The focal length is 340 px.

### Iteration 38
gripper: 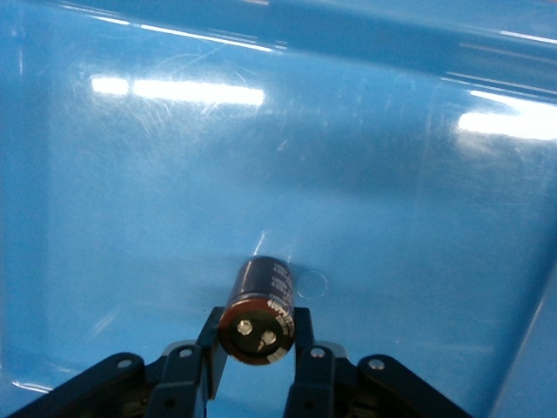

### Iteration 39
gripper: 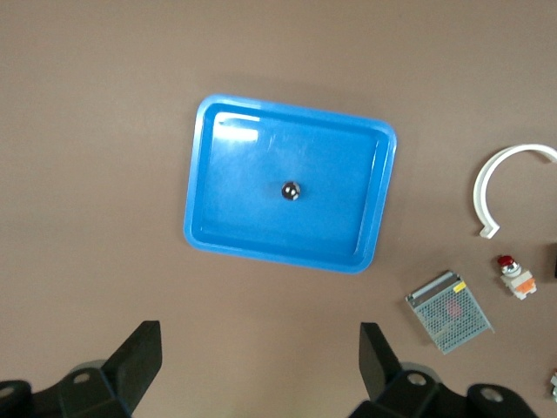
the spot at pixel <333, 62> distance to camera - 57 cm
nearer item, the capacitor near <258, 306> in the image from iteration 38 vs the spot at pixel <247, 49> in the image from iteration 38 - the capacitor near <258, 306> in the image from iteration 38
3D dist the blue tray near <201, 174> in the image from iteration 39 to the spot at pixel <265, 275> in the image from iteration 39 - 22 cm
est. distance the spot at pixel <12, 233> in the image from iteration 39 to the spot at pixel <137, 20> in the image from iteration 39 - 44 cm
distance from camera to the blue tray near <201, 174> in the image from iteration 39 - 58 cm
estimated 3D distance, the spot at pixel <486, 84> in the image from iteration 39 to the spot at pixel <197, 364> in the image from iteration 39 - 73 cm
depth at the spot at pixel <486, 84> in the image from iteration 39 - 57 cm
